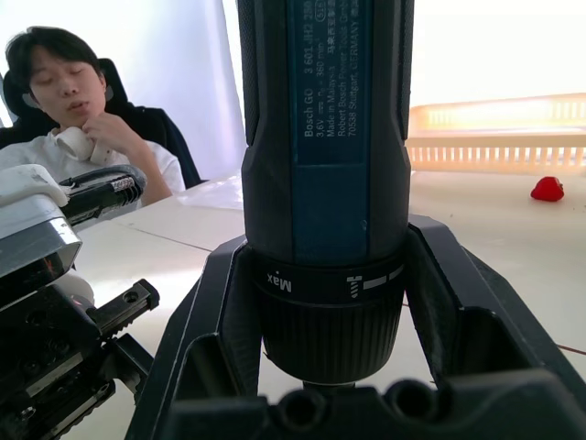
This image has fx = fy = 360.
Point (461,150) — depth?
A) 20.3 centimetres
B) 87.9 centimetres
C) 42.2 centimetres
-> C) 42.2 centimetres
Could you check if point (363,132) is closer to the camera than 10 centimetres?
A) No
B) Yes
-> B) Yes
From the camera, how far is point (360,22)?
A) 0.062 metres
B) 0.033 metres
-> A) 0.062 metres
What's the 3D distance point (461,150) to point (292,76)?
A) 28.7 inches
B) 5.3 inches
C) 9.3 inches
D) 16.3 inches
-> D) 16.3 inches
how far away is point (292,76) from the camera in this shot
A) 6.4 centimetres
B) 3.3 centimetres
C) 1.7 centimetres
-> A) 6.4 centimetres
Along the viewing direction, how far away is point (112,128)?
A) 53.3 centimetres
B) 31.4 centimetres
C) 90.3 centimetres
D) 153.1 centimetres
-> C) 90.3 centimetres
